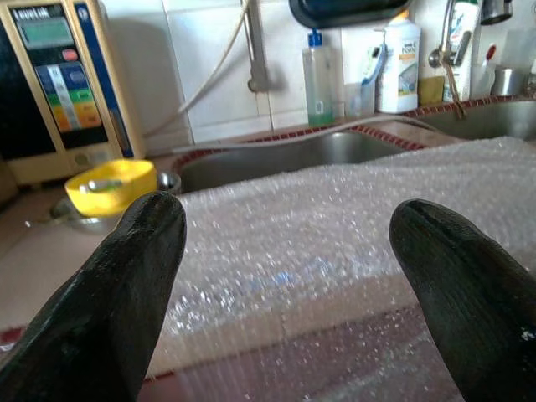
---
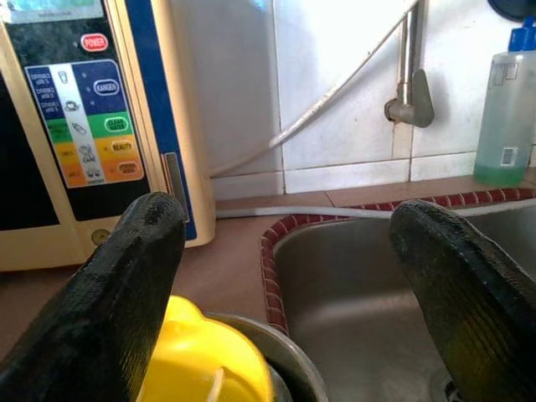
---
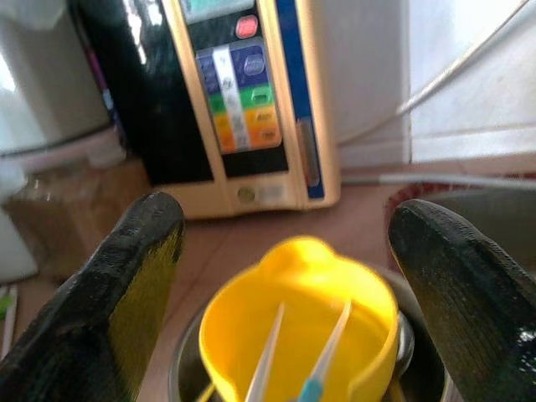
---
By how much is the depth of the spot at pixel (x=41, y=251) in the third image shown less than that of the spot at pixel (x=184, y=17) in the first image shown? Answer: 35.5 cm.
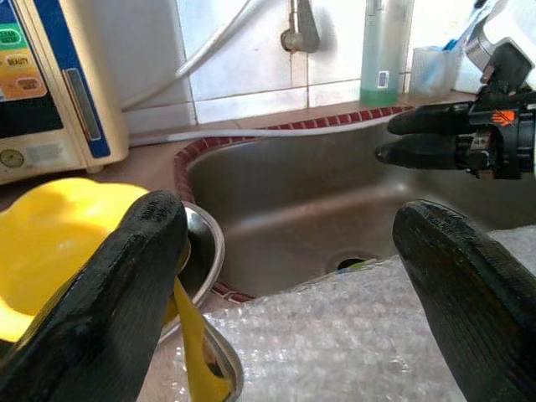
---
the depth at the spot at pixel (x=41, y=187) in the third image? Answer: 30.1 cm.
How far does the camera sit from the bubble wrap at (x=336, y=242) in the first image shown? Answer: 29.9 cm.
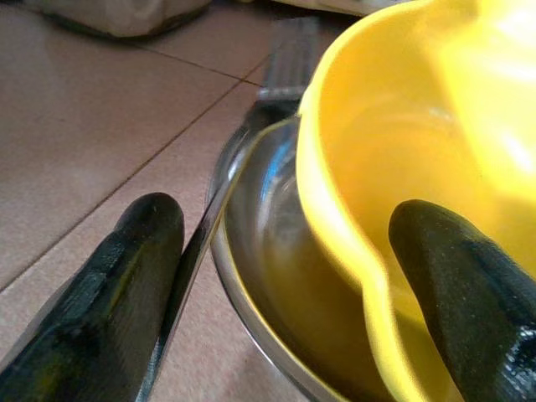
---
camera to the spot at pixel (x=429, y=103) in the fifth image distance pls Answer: 14.3 cm.
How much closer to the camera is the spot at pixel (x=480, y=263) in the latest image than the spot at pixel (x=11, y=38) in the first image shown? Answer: 43.4 cm.
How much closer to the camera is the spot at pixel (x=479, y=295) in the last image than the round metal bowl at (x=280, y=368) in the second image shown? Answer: 13.3 cm.
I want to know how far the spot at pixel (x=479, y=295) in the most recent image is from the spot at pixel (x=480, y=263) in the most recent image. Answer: 0.7 cm.
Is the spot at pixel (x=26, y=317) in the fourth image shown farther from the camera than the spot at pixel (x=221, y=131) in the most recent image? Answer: No.
